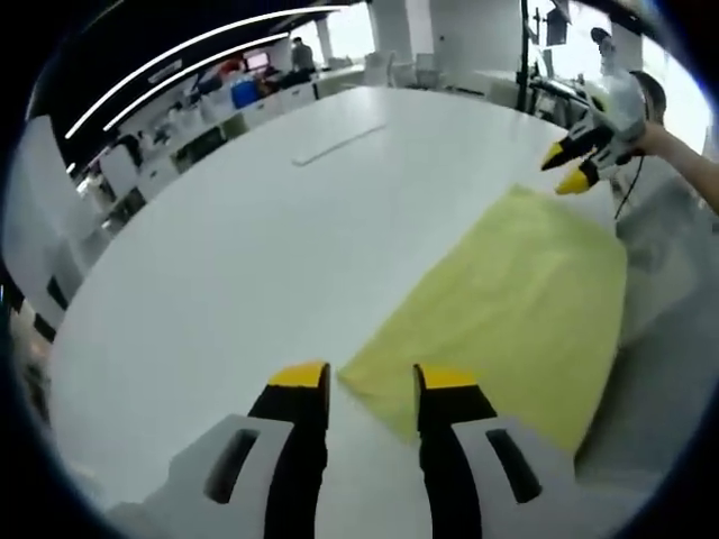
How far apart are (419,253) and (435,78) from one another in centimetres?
373.9

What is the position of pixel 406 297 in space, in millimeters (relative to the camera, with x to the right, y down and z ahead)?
(36, 32, 226)

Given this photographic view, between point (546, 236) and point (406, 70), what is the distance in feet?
12.248

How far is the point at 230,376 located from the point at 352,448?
140 mm

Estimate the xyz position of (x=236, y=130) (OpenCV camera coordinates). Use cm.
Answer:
(-141.3, -142.1, 196.3)

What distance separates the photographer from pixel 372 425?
6.16 inches

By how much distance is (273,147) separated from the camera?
0.573 metres

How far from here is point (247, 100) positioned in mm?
1684

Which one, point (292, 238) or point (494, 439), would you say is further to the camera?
point (292, 238)

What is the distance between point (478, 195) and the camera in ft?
1.015

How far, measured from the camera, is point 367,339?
0.206 m

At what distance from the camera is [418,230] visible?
0.281m

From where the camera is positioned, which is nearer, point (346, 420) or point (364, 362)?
point (346, 420)

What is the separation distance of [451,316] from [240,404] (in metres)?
0.216

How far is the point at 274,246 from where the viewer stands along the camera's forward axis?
0.997 ft

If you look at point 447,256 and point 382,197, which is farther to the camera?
point 382,197

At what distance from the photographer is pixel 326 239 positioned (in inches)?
11.63

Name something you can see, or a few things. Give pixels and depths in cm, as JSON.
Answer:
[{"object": "white table", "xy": [258, 247], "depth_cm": 30.8}]
